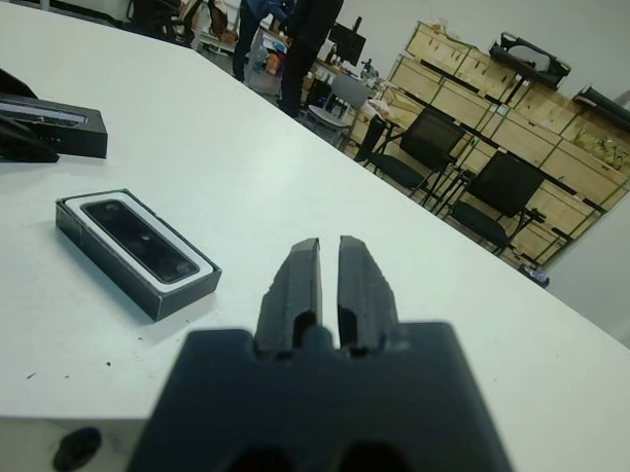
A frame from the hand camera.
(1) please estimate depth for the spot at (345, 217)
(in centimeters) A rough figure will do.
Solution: 44
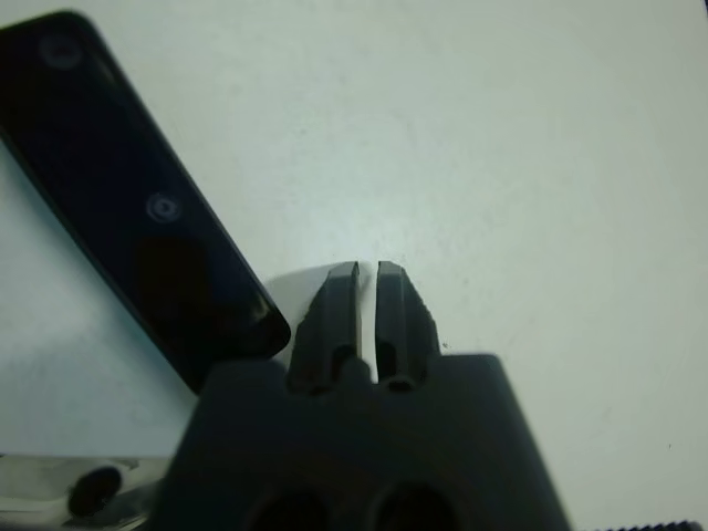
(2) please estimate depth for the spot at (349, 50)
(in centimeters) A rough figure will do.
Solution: 12
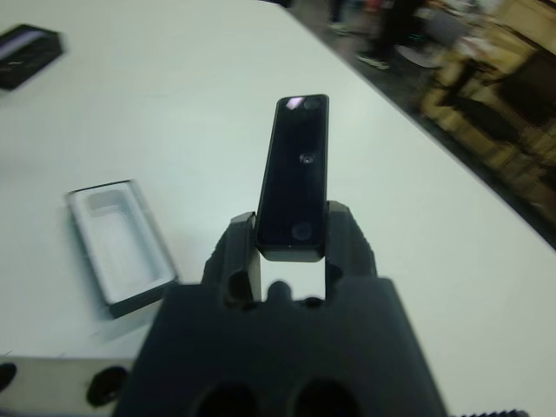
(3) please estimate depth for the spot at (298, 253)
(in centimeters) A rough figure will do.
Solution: 11
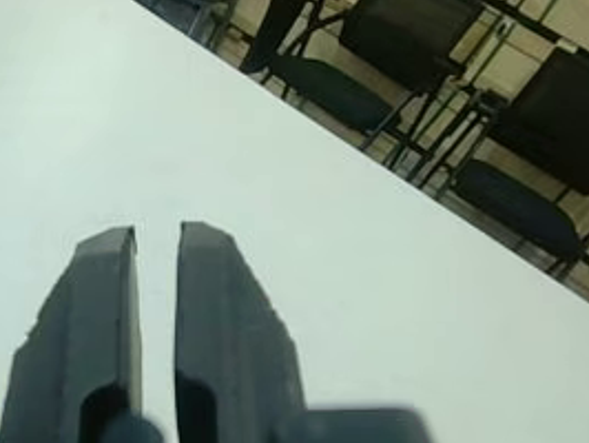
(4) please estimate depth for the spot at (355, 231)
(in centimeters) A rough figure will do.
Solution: 49
